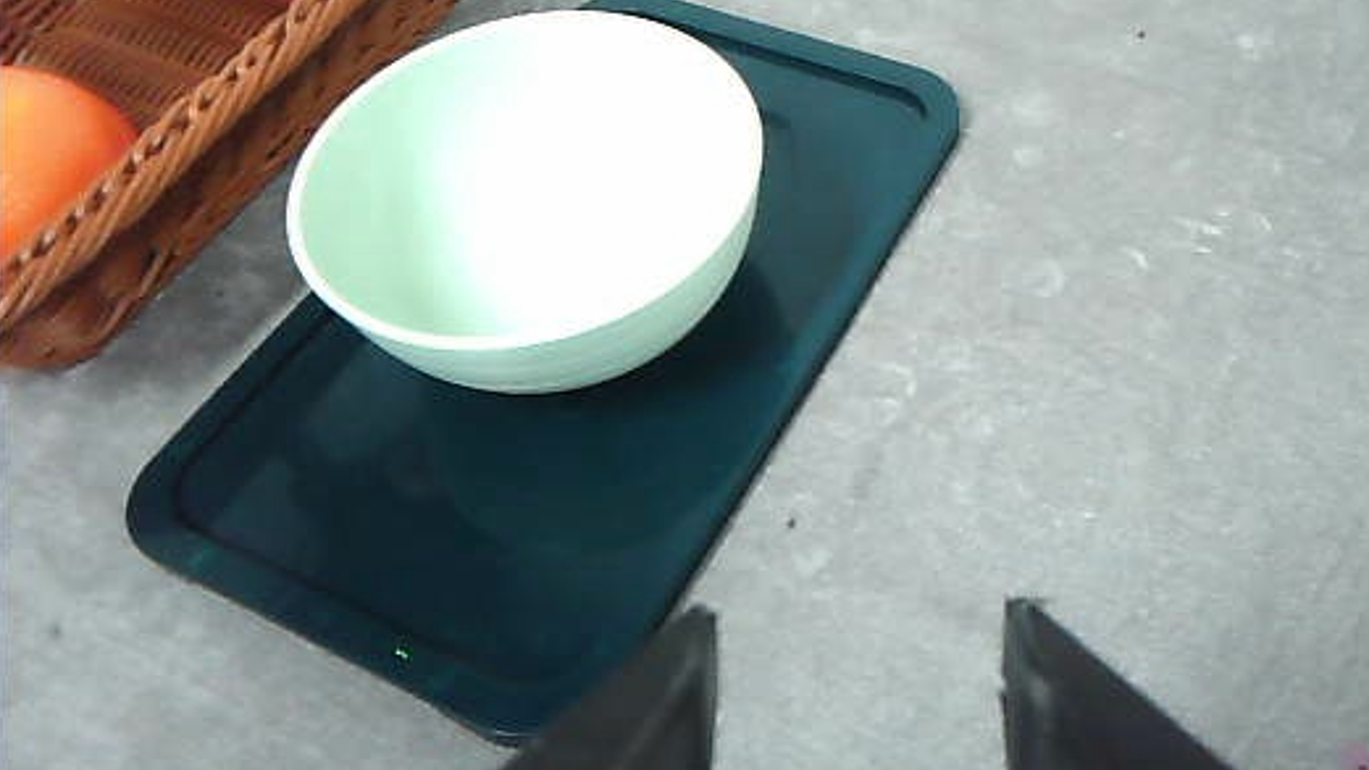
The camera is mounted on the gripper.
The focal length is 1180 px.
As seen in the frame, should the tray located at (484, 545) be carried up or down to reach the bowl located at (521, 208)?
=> Up
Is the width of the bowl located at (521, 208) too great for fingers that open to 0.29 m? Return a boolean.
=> False
